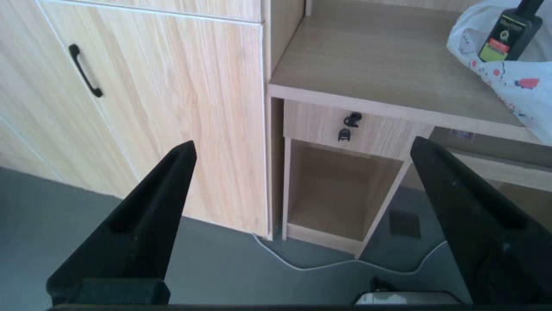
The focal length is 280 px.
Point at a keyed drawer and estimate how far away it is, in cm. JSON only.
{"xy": [382, 137], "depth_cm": 58.1}
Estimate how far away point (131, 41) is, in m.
0.559
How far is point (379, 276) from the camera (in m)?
1.020
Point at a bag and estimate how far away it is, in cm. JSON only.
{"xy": [518, 79], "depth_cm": 44.0}
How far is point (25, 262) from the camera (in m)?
1.074
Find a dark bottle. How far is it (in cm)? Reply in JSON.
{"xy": [518, 24], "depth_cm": 51.7}
